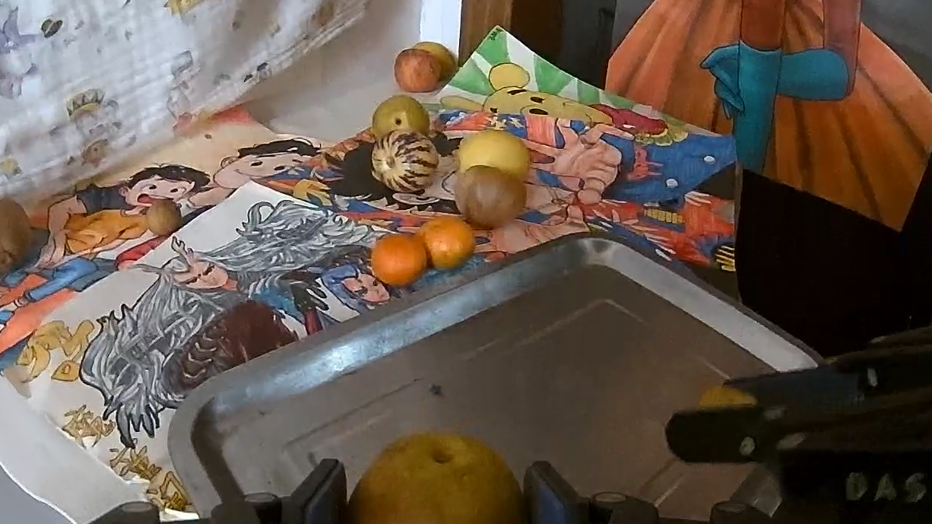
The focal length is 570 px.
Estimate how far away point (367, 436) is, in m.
0.245
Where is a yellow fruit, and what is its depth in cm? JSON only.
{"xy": [492, 152], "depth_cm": 42.4}
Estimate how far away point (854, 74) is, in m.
0.645
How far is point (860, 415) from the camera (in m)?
0.110
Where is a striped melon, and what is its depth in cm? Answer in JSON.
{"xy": [405, 157], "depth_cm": 41.8}
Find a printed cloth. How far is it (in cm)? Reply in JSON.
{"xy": [88, 0], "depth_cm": 31.4}
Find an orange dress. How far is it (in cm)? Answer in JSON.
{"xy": [810, 38], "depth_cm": 65.5}
